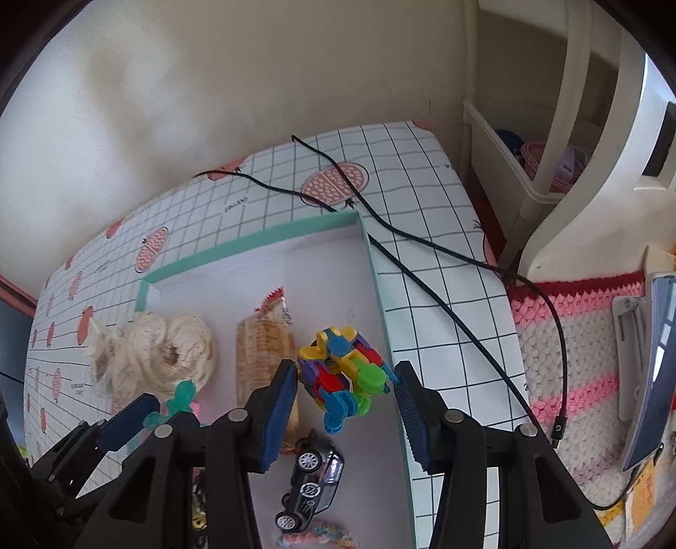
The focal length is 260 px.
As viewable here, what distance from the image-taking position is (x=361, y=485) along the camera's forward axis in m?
0.13

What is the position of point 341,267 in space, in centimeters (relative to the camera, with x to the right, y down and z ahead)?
(-0.1, -2.3, 19.5)

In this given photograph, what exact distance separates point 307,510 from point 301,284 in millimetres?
157

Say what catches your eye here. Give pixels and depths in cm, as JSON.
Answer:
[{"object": "black toy car", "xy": [311, 485], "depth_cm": 11.2}, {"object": "gridded tabletop", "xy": [420, 326], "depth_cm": 16.8}, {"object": "teal-rimmed tray", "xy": [253, 247], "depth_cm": 20.3}, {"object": "multicoloured block toy", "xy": [342, 374], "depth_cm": 10.6}]

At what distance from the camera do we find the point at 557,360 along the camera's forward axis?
0.457ft

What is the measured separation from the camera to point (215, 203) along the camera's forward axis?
0.27 metres

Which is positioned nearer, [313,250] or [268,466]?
[268,466]

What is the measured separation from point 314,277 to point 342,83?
28.8cm

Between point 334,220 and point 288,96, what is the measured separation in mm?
256

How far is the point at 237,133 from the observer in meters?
0.33

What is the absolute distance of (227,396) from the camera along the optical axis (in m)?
0.17

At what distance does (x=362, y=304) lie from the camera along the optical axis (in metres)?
0.18

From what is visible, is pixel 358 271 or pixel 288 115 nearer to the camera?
pixel 358 271

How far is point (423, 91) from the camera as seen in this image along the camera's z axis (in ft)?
0.89

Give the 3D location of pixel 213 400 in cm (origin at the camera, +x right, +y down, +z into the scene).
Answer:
(-10.0, 8.0, 17.3)

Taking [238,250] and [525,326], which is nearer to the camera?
[525,326]

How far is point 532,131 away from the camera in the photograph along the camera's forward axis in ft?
0.86

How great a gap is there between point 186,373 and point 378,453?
0.467 ft
